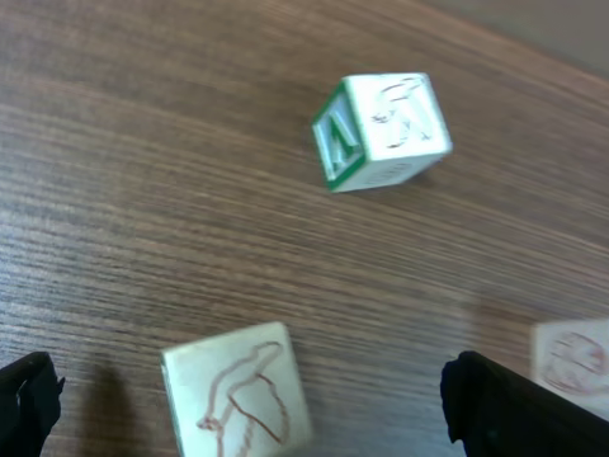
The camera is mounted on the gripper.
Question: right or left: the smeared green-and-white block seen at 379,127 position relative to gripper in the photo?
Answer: right

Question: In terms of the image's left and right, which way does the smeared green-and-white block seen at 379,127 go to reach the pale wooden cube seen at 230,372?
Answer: left

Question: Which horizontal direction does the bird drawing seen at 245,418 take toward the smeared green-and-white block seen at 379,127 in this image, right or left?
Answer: right

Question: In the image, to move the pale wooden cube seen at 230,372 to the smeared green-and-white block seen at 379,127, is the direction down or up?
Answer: up

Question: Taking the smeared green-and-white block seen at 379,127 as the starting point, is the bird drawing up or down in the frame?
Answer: down

